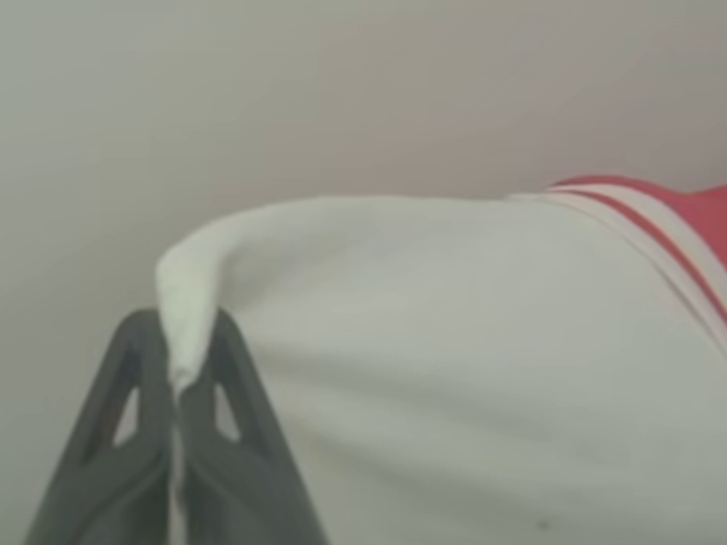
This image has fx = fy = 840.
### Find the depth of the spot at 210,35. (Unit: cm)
Looks like 27.6 cm.

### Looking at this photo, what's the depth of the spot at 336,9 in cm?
The depth is 29.6 cm.

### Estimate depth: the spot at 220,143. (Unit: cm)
Somewhere near 29.4 cm.

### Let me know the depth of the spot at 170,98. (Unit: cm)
It's about 27.7 cm away.

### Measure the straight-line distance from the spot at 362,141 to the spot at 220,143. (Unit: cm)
My estimate is 5.8 cm.

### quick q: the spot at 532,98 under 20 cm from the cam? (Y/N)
N.

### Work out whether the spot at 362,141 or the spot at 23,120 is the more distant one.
The spot at 362,141, it's more distant.

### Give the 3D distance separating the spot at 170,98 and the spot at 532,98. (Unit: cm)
Roughly 14.7 cm in a straight line.

